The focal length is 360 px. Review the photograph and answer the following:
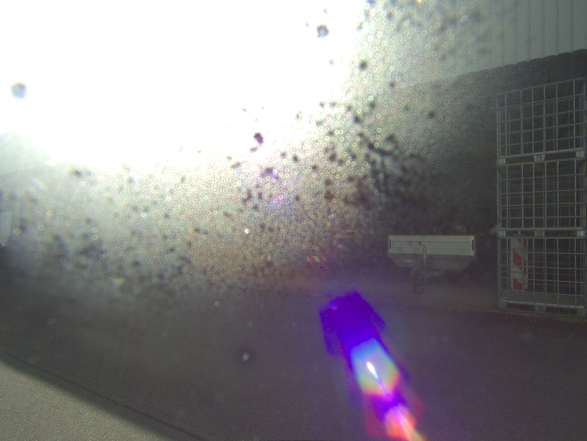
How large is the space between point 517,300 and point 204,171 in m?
18.8

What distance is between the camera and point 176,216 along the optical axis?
24.0 metres

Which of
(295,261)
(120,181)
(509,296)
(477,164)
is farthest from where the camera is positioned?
(120,181)

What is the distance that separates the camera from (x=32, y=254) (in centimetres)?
1598

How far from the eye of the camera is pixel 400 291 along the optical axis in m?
7.54

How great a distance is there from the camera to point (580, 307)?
17.2 feet

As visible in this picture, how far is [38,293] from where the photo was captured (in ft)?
27.2

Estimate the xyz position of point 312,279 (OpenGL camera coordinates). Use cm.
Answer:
(50, -142, -909)

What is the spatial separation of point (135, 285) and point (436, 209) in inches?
642

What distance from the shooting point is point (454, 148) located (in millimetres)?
15469

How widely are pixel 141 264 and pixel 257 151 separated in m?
7.63

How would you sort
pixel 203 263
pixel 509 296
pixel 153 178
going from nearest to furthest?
pixel 509 296, pixel 203 263, pixel 153 178

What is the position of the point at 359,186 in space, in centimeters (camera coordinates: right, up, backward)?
(416, 207, -2259)

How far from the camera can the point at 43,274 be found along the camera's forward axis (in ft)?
38.0

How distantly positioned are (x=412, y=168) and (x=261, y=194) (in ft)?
37.2

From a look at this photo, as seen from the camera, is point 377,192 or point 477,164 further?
point 377,192

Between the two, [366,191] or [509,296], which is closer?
[509,296]

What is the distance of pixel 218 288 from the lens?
8.55 meters

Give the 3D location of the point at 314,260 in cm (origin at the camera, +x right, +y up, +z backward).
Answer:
(53, -94, -883)

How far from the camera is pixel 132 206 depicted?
21446 millimetres

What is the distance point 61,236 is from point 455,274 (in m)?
16.0

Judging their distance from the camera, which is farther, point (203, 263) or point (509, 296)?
point (203, 263)

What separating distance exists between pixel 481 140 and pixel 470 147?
3.04 ft
